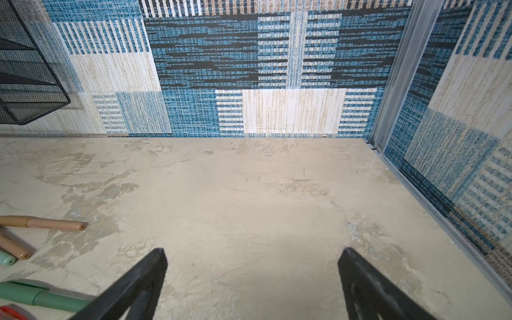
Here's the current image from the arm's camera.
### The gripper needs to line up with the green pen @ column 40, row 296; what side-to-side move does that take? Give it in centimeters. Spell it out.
Left twenty-two centimetres

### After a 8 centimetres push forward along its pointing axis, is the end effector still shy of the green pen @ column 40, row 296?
No

